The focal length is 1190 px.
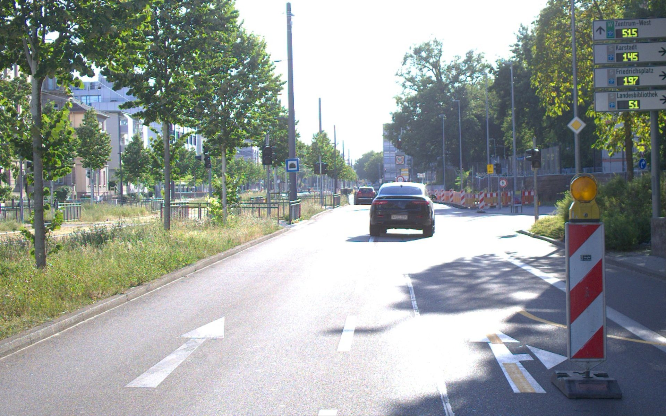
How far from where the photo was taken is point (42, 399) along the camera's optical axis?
28.8ft

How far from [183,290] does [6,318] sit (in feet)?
18.1

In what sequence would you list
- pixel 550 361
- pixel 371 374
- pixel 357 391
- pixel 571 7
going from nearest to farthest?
pixel 357 391
pixel 371 374
pixel 550 361
pixel 571 7

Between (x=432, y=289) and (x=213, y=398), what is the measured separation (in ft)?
32.4

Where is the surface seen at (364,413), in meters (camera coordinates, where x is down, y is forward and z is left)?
(1.43, 8.16, -0.23)

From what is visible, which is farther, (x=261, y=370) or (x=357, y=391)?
(x=261, y=370)

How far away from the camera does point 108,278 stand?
53.7ft

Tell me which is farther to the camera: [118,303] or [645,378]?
[118,303]

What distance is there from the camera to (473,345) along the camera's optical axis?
467 inches

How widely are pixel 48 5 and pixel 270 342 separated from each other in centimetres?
775

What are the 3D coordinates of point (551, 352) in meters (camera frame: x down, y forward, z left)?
(1.42, 11.47, -2.12)

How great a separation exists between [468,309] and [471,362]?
4572 mm

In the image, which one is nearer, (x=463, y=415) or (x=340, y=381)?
(x=463, y=415)

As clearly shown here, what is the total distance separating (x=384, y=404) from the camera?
850cm

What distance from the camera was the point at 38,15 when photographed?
16363 mm

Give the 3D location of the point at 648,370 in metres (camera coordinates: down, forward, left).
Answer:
(1.45, 10.40, -2.78)

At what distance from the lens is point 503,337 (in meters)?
12.5

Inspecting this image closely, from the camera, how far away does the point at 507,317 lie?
47.3 ft

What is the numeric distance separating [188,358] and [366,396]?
247 cm

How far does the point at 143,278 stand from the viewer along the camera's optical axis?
685 inches

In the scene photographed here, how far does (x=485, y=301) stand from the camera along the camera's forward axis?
53.7 feet

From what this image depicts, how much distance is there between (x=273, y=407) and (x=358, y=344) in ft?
11.3

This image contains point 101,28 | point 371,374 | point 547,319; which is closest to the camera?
point 371,374
